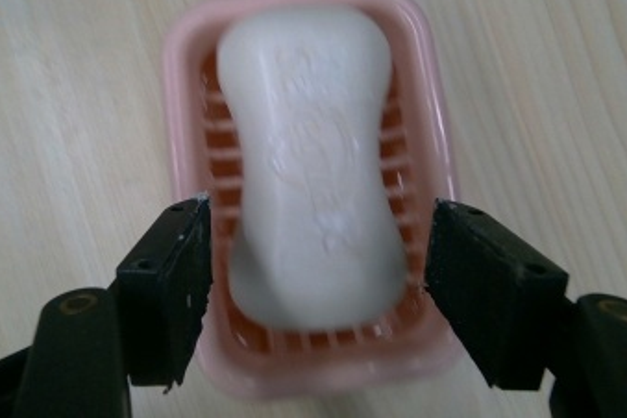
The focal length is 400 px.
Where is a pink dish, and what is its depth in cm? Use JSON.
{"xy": [263, 363], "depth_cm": 12.2}
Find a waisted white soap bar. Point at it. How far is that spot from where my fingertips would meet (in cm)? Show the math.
Where the fingertips would meet: pixel (312, 219), depth: about 11.2 cm
Waisted white soap bar: pixel (317, 263), depth: about 10.8 cm
Ahead = object depth - fingertip depth = 10.8 - 11.2 = -0.4 cm
Right of the fingertips: about 0.1 cm
Down from the fingertips: about 1.2 cm
Distance = sqrt(ahead^2 + right^2 + down^2) = sqrt((-0.4)^2 + 0.1^2 + 1.2^2) = 1.3 cm
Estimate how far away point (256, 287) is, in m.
0.11
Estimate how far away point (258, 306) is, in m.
0.11
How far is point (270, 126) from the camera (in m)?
0.11
